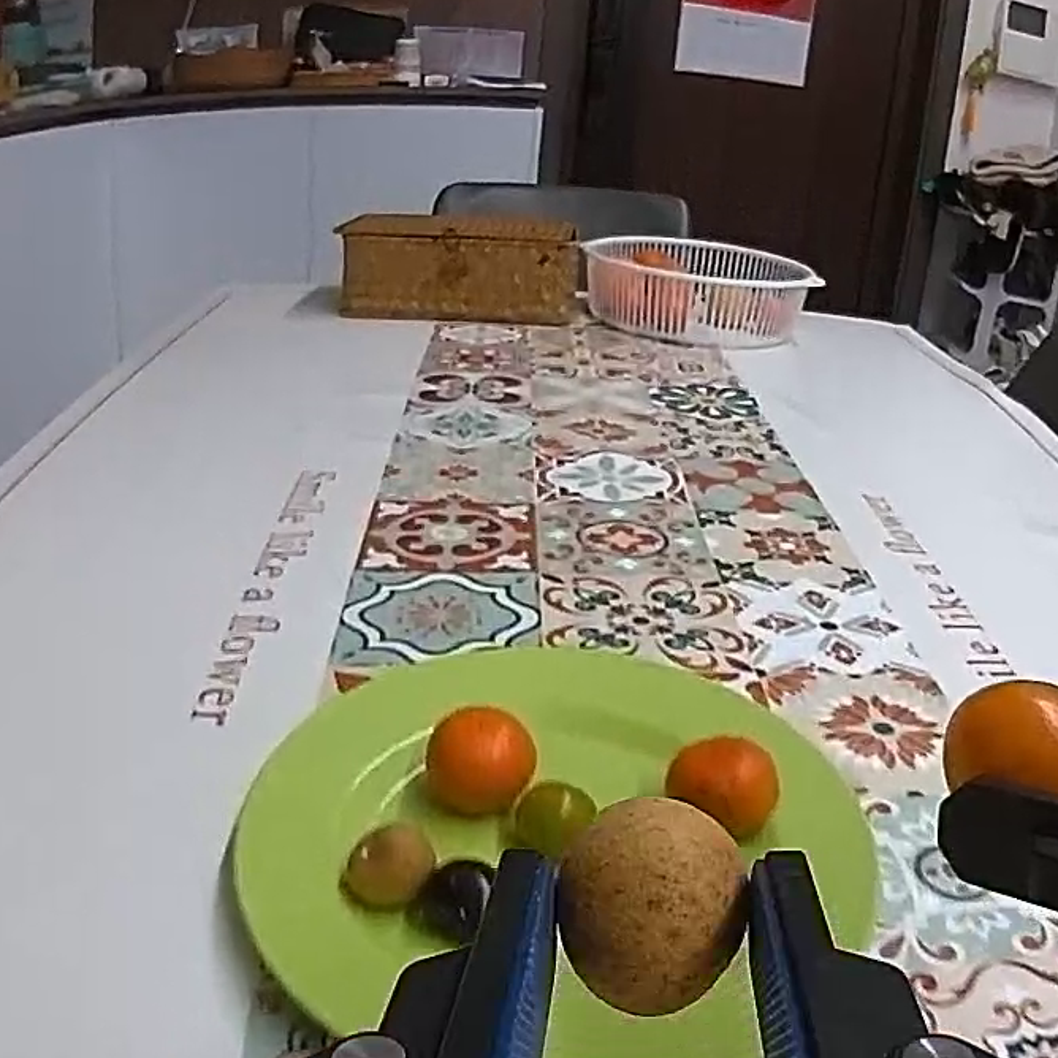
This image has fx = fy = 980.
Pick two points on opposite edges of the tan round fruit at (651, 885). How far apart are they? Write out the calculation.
Actual span ≈ 2.7 cm
Edges: (651, 799), (651, 1014)
Apparent span = 1014 − 799 = 215 px
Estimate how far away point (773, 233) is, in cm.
231.0
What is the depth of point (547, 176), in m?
1.833
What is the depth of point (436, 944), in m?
0.291
